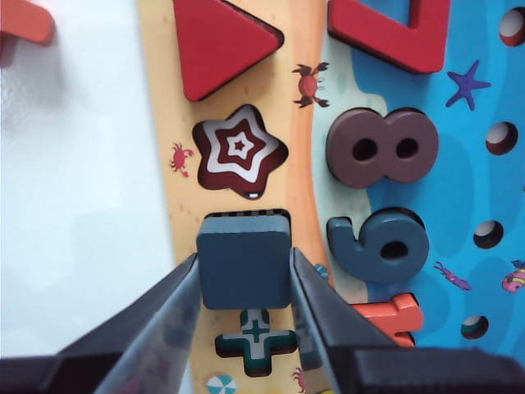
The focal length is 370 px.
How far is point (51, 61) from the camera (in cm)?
12.2
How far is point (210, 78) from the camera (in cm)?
12.3
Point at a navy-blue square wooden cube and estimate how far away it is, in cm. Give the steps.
Pixel: (243, 250)
Edges: (243, 216), (246, 308)
Size in pixels = √((246 - 243)² + (308 - 216)²) = 92 px
Physical size ≈ 2.9 cm
Distance from the camera = focal length × physical size / size in pixels = 370 × 2.9 / 92 = 11.7 cm
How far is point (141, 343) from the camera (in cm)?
6.6
